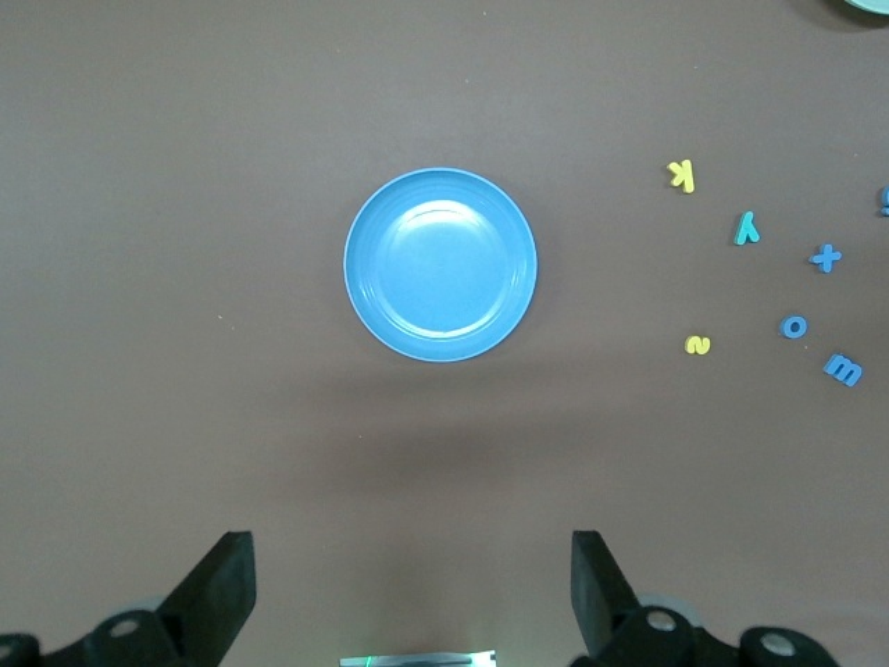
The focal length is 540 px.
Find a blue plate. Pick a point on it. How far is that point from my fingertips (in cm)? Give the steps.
Where the fingertips would meet: pixel (415, 543), depth: about 16.4 cm
Blue plate: pixel (439, 263), depth: about 56.6 cm
Forward = object depth - fingertip depth = 56.6 - 16.4 = 40.2 cm
Right of the fingertips: about 0.1 cm
Down from the fingertips: about -14.2 cm
Distance = sqrt(forward^2 + right^2 + down^2) = sqrt(40.2^2 + 0.1^2 + (-14.2)^2) = 42.6 cm
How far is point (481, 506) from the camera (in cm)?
62.4
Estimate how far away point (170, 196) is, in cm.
55.9
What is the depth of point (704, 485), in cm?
62.0
